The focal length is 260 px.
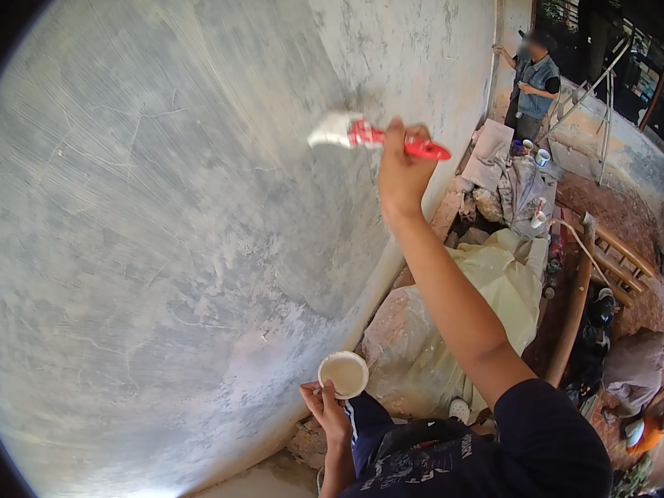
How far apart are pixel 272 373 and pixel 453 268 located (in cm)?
55.3

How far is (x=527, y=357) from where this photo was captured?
135.9 centimetres

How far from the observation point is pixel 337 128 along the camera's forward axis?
310mm

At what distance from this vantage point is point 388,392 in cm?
126.1

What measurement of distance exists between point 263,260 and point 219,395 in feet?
1.058

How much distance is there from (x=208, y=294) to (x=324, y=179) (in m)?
0.270

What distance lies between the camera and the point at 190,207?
251mm

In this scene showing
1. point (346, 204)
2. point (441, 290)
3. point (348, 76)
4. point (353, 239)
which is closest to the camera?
point (441, 290)

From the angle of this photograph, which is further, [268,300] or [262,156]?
[268,300]

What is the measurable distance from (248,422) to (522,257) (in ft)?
5.508

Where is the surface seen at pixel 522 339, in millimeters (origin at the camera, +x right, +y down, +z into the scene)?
(932, 439, 936)

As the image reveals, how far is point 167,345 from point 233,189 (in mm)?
235

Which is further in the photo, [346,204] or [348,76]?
[346,204]

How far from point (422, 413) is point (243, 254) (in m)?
1.441

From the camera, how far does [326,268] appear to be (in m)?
0.602

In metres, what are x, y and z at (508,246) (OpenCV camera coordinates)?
(1.076, -0.026, 1.293)

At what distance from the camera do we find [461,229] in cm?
156.6

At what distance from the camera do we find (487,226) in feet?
4.951

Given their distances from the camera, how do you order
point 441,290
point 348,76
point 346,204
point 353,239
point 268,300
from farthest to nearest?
point 353,239, point 346,204, point 268,300, point 348,76, point 441,290

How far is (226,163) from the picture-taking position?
0.265 meters

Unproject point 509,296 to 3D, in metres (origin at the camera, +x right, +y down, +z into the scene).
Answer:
(0.729, 0.192, 0.852)

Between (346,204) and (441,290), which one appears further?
(346,204)

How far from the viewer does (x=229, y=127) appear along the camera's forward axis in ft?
0.806
